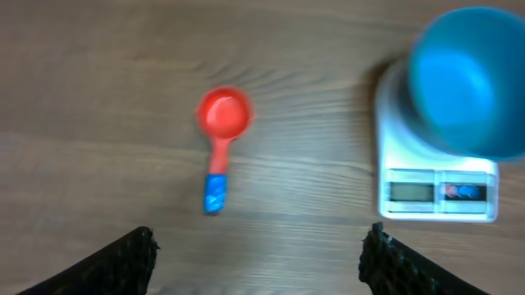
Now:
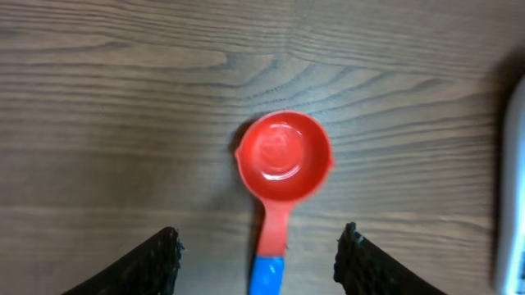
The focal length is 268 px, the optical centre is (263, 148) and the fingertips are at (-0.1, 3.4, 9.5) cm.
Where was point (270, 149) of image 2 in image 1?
[219, 111]
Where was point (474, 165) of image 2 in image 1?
[356, 129]
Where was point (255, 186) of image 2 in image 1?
[208, 129]
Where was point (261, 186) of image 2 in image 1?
[212, 130]
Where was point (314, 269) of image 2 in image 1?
[250, 191]
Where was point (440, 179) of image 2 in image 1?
[334, 137]
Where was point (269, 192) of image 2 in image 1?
[217, 133]
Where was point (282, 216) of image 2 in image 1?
[224, 147]
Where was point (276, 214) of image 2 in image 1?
[221, 146]
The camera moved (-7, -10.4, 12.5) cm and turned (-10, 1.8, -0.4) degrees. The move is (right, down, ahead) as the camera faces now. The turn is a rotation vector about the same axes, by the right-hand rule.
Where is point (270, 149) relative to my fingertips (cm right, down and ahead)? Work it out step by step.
In image 1: (219, 111)
Lens distortion: small
With the camera's turn undone = (219, 111) rotated by (10, -1.8, 0.4) degrees = (209, 61)
Parallax in y = 61 - 149 = -88 px
Pixels from centre = 61 - 148 = -87 px
Depth = (focal length * move down - pixels from centre * move ahead) / parallax = (268 * (-10.4) - (-87) * 12.5) / (-88) = (-2787.2 - (-1087.5)) / (-88) = -1699.7 / (-88) = 19.3 cm
Right of the camera = (x - centre x) * depth / focal length = (270 - 263) * 19.3 / 268 = 0.5 cm
Down from the camera = (y - centre y) * depth / focal length = (149 - 148) * 19.3 / 268 = 0.1 cm
From the fingertips = (right, down, depth) - fingertips = (0.5, 0.1, 19.3) - (-0.1, 3.4, 9.5) = (0.6, -3.3, 9.8) cm
If I closed now, would that point be between the fingertips? no
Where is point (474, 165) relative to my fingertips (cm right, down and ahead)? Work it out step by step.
In image 1: (356, 129)
Lens distortion: small
With the camera's turn undone = (356, 129) rotated by (10, -1.8, 0.4) degrees = (349, 82)
Parallax in x = 349 - 474 = -125 px
Pixels from centre = 349 - 263 = 86 px
Depth = (focal length * move right - pixels from centre * move ahead) / parallax = (268 * (-7) - 86 * 12.5) / (-125) = (-1876 - 1075) / (-125) = -2951 / (-125) = 23.6 cm
Right of the camera ≈ 18.9 cm
Down from the camera ≈ 1.5 cm
From the fingertips = (right, down, depth) - fingertips = (18.9, 1.5, 23.6) - (-0.1, 3.4, 9.5) = (19.0, -1.9, 14.1) cm
If I closed now, would that point be between the fingertips? no
